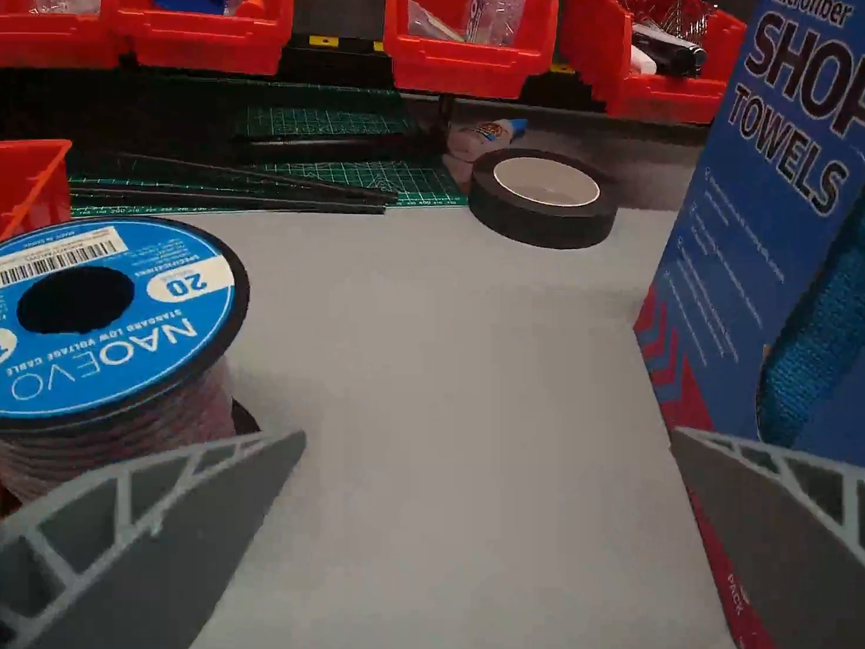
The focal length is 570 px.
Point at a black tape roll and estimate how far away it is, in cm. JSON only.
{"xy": [533, 196], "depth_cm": 40.5}
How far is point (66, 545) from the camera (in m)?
0.066
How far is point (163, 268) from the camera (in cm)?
17.1
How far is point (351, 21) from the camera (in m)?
0.455
